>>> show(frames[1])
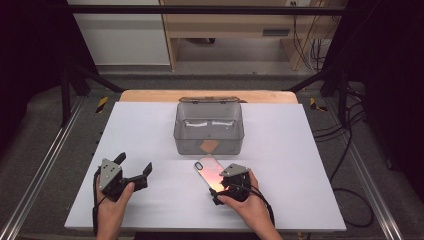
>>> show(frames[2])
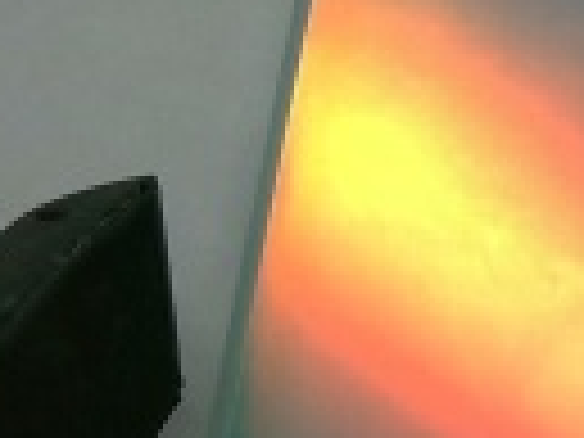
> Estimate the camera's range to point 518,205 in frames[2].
about 10.9 cm
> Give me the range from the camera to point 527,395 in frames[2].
about 10.2 cm
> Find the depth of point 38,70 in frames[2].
about 13.2 cm
